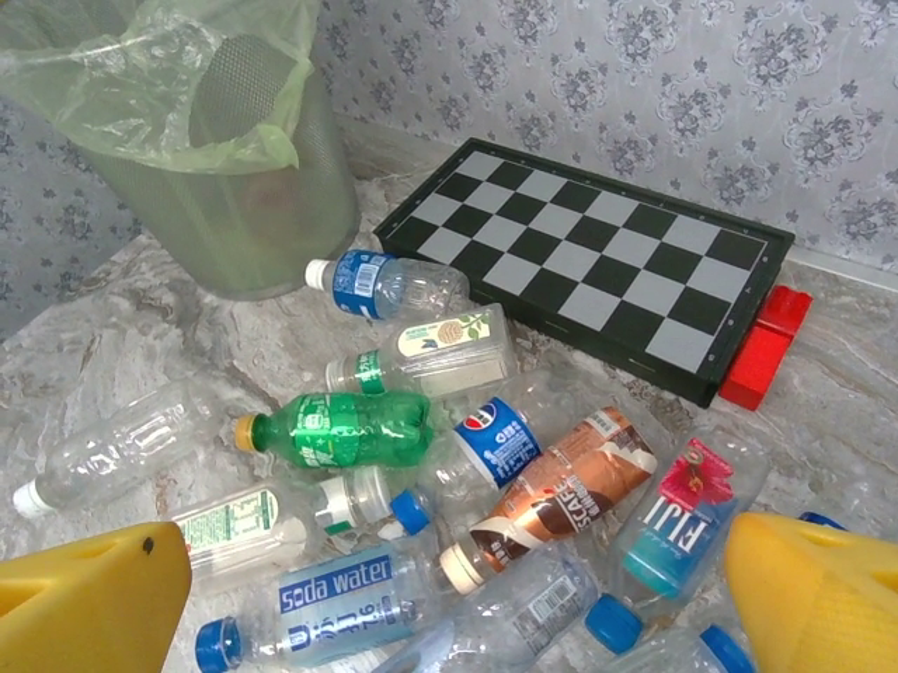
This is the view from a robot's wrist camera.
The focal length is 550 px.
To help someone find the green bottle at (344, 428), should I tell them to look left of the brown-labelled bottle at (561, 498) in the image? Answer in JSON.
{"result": "yes"}

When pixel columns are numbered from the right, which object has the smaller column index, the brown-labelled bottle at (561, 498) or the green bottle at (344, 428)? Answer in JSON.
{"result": "the brown-labelled bottle"}

